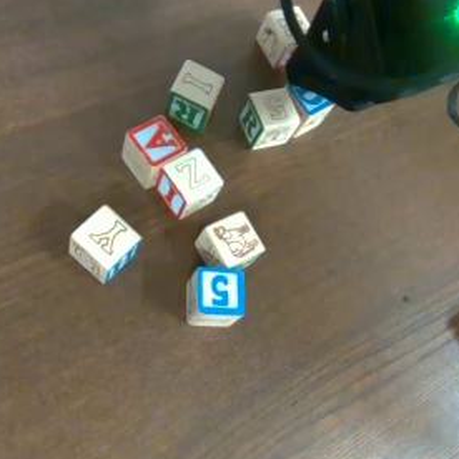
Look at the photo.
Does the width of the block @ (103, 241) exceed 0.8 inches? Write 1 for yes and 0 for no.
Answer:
1
